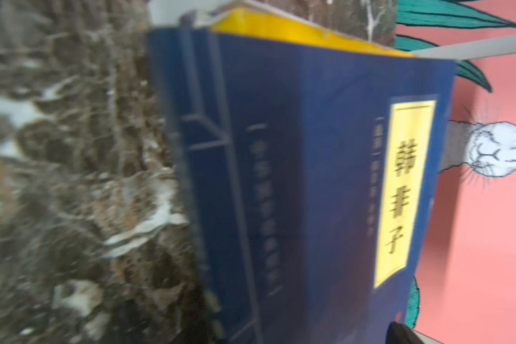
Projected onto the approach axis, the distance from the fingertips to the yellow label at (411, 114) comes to 0.05 m.
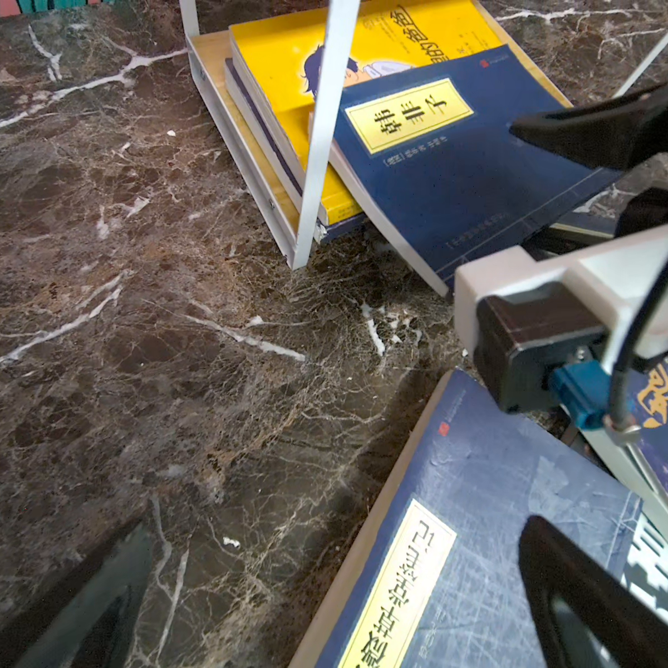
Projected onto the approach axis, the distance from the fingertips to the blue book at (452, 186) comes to 0.18 m.
